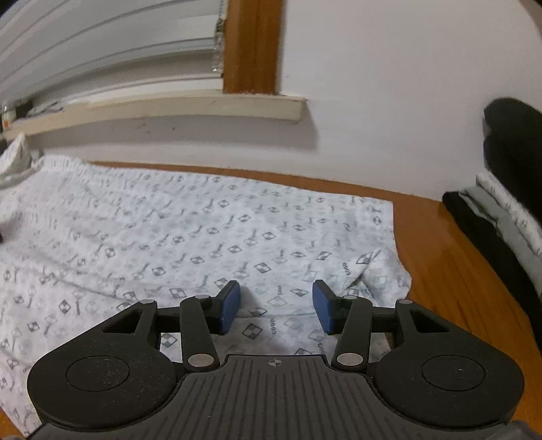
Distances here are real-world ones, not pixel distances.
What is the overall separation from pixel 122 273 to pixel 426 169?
0.391 m

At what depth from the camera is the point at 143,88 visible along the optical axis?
0.391 m

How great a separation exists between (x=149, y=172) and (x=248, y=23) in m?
0.245

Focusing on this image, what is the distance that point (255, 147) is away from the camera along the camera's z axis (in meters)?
0.344

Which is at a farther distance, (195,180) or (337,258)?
(195,180)

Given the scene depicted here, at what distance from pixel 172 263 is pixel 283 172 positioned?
0.224 metres

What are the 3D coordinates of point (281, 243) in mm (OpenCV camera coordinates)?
(3, 13, 206)

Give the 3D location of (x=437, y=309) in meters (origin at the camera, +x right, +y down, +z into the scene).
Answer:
(0.127, 0.065, 0.165)

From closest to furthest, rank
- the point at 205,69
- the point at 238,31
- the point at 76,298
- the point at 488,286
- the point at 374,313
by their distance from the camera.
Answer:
the point at 374,313, the point at 76,298, the point at 488,286, the point at 238,31, the point at 205,69

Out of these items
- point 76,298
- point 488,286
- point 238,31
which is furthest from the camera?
point 238,31

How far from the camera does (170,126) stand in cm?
34.0

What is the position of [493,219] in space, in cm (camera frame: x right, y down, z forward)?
(28.0, -1.0, 24.1)

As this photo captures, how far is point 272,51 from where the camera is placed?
26.2 cm

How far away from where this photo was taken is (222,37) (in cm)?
28.5

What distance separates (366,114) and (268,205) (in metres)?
0.183

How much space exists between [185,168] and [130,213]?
0.487 ft

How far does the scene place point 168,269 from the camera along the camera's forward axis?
17.5cm

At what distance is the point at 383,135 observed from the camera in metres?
0.309

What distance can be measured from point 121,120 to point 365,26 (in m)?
0.396

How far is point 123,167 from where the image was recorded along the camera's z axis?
0.360 meters

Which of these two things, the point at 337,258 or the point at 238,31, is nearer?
the point at 337,258

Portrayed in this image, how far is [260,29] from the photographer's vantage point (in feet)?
0.805
